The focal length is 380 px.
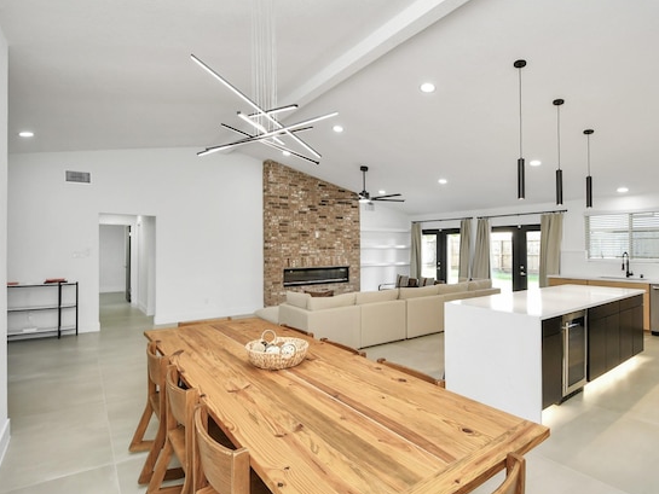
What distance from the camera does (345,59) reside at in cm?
374

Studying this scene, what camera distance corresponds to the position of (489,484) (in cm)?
227

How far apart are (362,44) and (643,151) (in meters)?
4.12

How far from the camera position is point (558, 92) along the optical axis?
3.85 meters

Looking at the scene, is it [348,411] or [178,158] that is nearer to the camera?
[348,411]

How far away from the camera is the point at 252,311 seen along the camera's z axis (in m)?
8.17

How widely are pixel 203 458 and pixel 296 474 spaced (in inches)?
16.3

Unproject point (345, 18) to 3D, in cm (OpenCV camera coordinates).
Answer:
(13, -187, 310)

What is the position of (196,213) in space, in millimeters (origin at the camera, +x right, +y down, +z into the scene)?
(-2586, -661, 7587)

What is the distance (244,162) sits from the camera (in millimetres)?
8134

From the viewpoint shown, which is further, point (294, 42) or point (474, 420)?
point (294, 42)

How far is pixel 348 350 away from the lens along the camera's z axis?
7.92 ft

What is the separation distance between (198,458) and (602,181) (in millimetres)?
6918

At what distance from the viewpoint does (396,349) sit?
5.20 metres

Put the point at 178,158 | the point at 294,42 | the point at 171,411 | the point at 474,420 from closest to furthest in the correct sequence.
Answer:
the point at 474,420 < the point at 171,411 < the point at 294,42 < the point at 178,158

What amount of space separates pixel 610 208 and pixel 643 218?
53 cm

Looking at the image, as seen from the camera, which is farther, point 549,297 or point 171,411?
point 549,297

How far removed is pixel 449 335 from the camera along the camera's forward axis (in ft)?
11.4

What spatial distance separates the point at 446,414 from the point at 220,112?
5.13m

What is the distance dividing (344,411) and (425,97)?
4009mm

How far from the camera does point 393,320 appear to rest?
18.1ft

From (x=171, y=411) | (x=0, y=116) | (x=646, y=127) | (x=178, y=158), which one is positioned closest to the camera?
(x=171, y=411)

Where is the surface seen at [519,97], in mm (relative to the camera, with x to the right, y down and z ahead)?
(2094, -1650, 4071)
